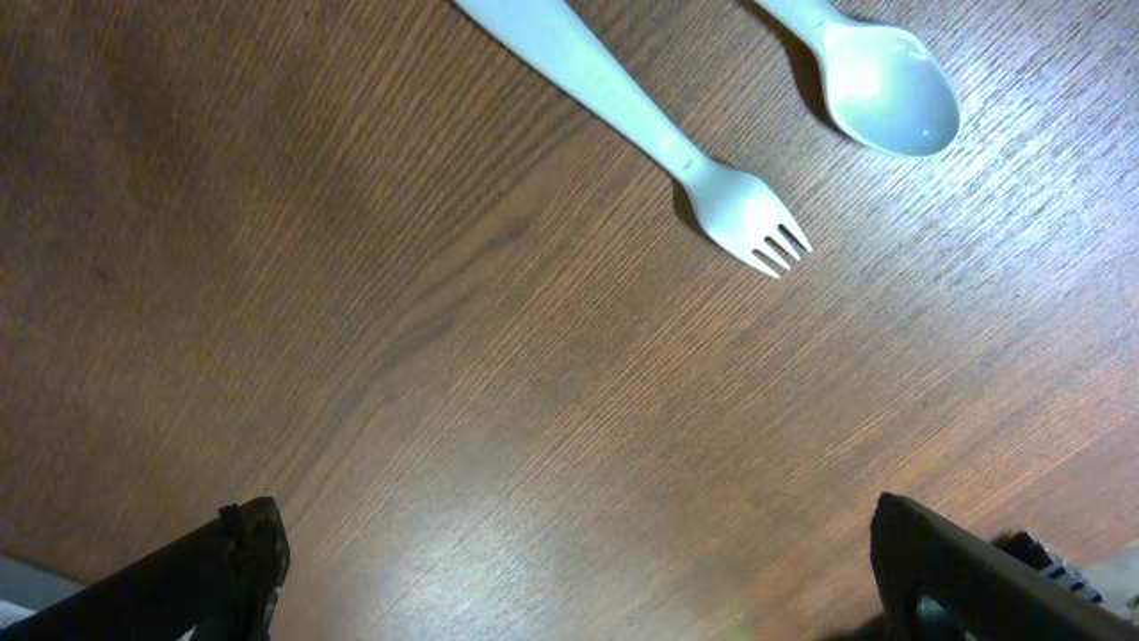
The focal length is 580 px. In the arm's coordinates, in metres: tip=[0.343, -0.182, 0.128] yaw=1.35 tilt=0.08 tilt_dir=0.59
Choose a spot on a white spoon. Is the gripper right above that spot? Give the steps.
White spoon: at (892, 98)
Spot straight below the gripper: (545, 242)
Error right in the picture ~ 0.113 m
Error up in the picture ~ 0.052 m
Picture right, in the arm's axes = (cos(yaw), sin(yaw)) = (cos(1.35), sin(1.35)) = (0.219, 0.976)
Picture up, in the arm's axes = (-sin(yaw), cos(yaw)) = (-0.976, 0.219)
Move = error right * picture right + error up * picture up = 0.113 * (0.219, 0.976) + 0.052 * (-0.976, 0.219) = (-0.026, 0.122) m
Target = tip + move = (0.343, -0.182) + (-0.026, 0.122) = (0.317, -0.060) m
Distance to move = sqrt((-0.026)**2 + 0.122**2) = 0.125 m
Lined up (within 0.02 m)? 0.125 >= 0.02, so no
